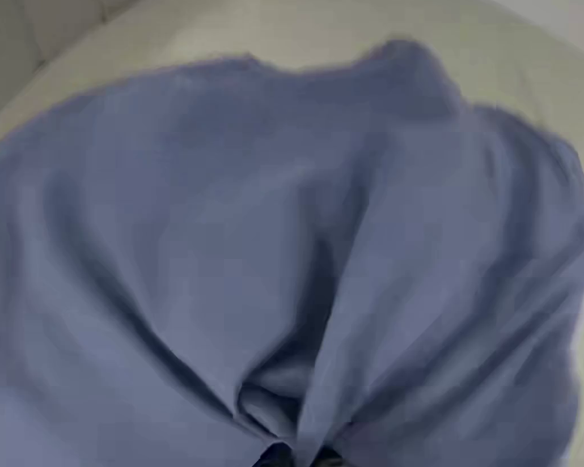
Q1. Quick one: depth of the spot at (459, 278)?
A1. 135 mm

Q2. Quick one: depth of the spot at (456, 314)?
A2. 129 mm

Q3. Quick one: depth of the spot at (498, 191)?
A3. 162 mm

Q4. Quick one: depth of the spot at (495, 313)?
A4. 133 mm

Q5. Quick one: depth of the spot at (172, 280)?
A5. 136 mm

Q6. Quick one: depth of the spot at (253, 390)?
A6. 112 mm

